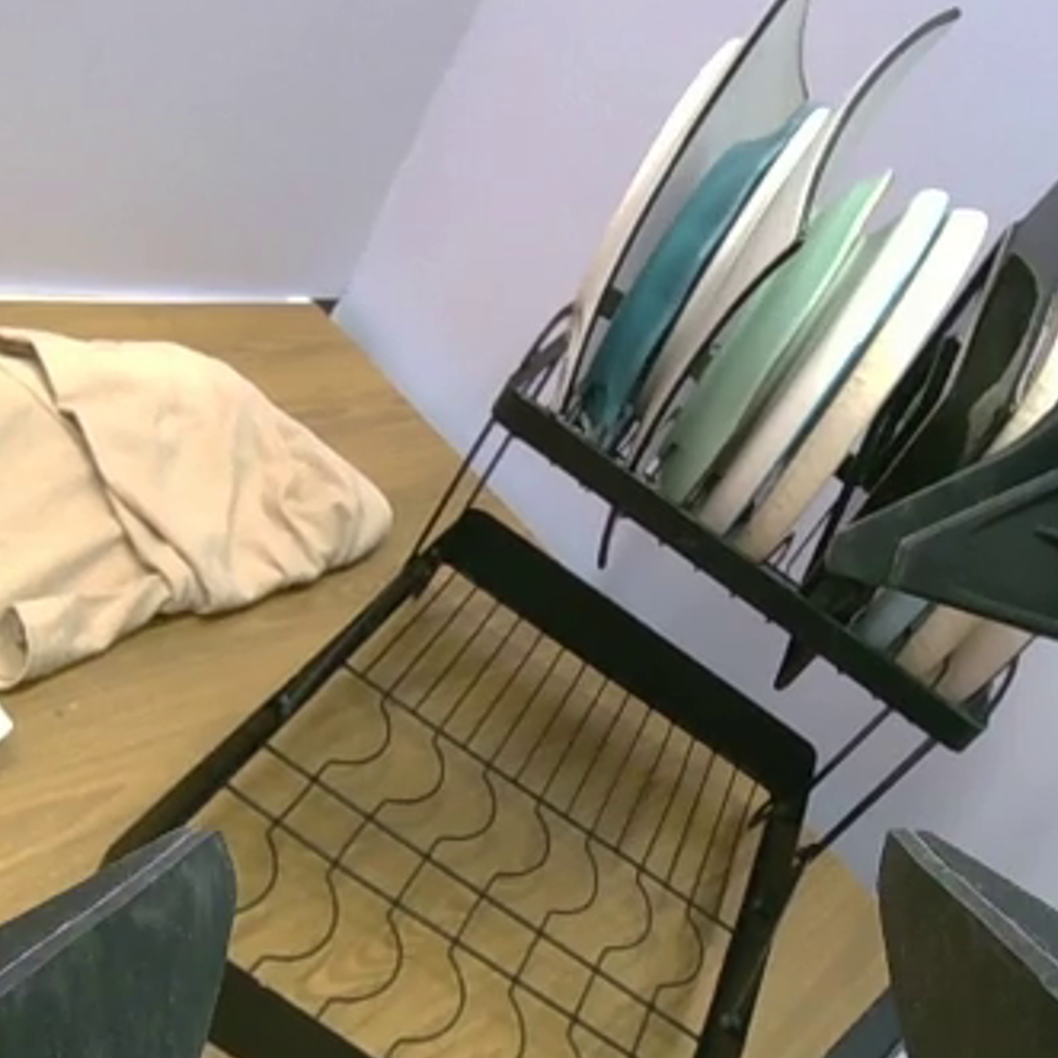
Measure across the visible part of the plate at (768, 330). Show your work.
Actual span ≈ 15.5 cm
Edges: (667, 497), (857, 186)
Span in the image = √((857 − 667)² + (497 − 186)²) = 364 px
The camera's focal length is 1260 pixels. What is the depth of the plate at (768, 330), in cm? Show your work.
Distance = focal length × actual span ÷ span in the image = 1260 × 15.5 ÷ 364 = 53.7 cm
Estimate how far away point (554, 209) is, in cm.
94.6
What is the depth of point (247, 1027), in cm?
50.0
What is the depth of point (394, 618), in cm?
77.5
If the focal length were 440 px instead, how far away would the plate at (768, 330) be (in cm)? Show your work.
Distance = focal length × actual span ÷ span in the image = 440 × 15.5 ÷ 364 = 18.7 cm
